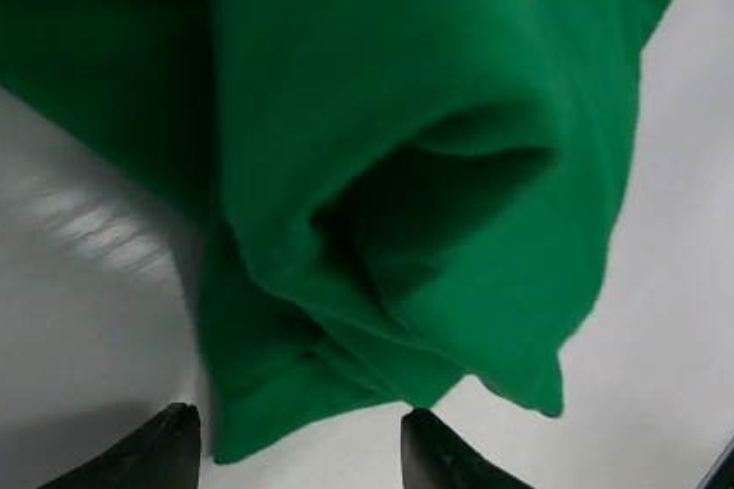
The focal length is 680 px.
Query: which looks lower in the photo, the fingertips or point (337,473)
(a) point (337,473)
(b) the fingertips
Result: (a) point (337,473)
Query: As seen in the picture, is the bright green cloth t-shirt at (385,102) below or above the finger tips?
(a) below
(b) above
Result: (b) above
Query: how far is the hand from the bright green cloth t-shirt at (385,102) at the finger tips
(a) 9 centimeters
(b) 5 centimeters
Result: (a) 9 centimeters
